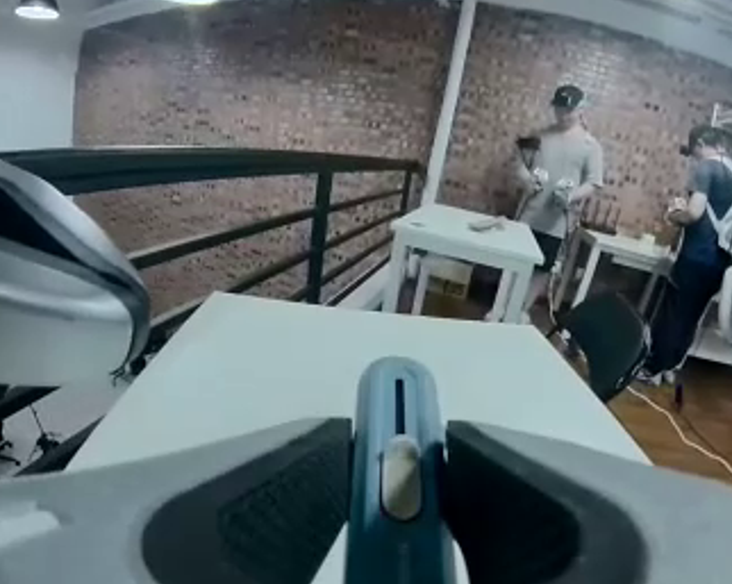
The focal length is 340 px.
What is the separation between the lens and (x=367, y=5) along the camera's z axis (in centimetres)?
232.1

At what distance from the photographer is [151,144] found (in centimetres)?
350.5

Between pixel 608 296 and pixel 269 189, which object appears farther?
pixel 269 189

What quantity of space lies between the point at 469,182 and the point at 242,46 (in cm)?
255.0

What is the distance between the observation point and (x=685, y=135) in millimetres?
1866

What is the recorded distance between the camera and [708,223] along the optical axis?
1.258 meters

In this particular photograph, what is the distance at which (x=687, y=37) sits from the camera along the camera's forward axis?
5.167ft

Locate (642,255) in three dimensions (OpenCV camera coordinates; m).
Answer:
(1.775, -0.197, 1.825)

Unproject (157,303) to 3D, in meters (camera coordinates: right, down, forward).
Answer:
(-2.401, 0.169, 3.742)

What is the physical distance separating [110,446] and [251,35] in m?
3.651

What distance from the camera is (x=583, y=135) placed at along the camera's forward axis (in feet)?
5.634

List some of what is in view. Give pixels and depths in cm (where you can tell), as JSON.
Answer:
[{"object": "white table", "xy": [353, 360], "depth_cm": 47.5}, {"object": "utility knife", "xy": [398, 541]}]

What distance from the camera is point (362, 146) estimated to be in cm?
278.4

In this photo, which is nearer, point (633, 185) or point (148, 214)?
point (633, 185)

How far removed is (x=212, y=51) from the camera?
2894mm

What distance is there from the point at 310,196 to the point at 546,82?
2250 mm

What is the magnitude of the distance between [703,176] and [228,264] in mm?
4068

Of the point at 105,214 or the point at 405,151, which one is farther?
the point at 105,214
